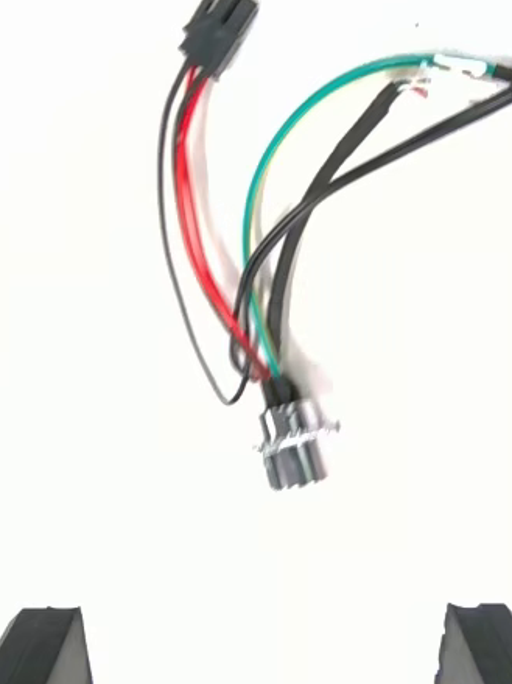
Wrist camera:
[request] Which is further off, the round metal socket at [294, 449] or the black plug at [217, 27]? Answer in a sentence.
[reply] Checking the round metal socket at [294, 449] against the black plug at [217, 27], the farther from the camera turns out to be the round metal socket.
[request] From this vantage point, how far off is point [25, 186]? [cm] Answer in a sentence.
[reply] The estimated depth of point [25, 186] from the camera is 22.7 centimetres.
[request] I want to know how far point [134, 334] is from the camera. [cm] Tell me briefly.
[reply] In camera coordinates, point [134, 334] has a depth of 24.1 centimetres.
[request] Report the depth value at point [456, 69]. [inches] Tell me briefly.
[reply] Point [456, 69] has a depth from the camera of 7.1 inches.
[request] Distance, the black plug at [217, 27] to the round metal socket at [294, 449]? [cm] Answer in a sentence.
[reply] The vector from the black plug at [217, 27] to the round metal socket at [294, 449] has a length of 13.6 centimetres.
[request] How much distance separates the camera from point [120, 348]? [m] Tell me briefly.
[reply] Point [120, 348] has a depth from the camera of 0.245 metres.
